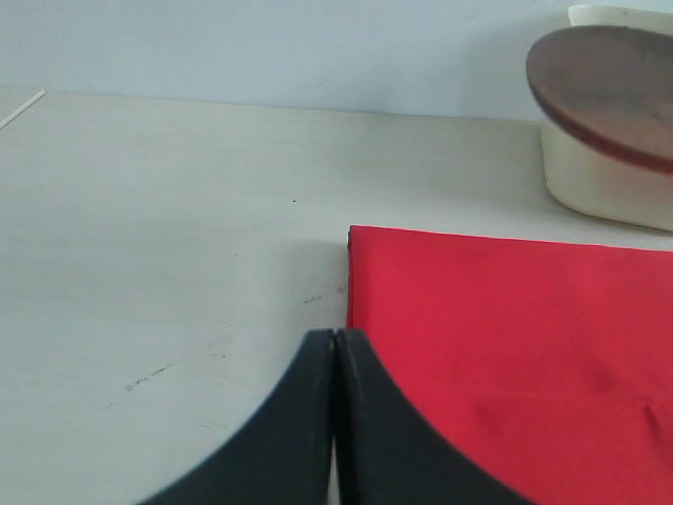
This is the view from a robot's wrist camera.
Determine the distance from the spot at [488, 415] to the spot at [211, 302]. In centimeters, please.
20.1 centimetres
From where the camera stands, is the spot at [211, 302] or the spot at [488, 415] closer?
The spot at [488, 415]
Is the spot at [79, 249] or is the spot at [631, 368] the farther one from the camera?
The spot at [79, 249]
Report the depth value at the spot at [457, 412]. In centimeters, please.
29.2 centimetres
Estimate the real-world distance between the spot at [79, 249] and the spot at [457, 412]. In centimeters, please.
31.2 centimetres
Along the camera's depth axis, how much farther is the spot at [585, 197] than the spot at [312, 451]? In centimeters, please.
41.4 centimetres
